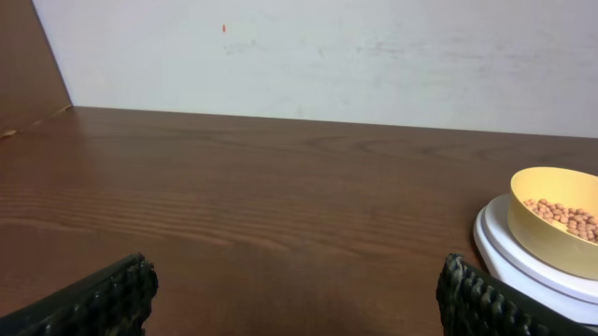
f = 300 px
* **pre-approach gripper alignment for the scale seen at (565, 292):** right 9 in and down 5 in
* **the scale seen at (565, 292) distance along gripper axis:** 4 in
* **gripper lateral delta to the bowl seen at (567, 187):** right 11 in
* **forward gripper travel left to the bowl seen at (567, 187):** 8 in
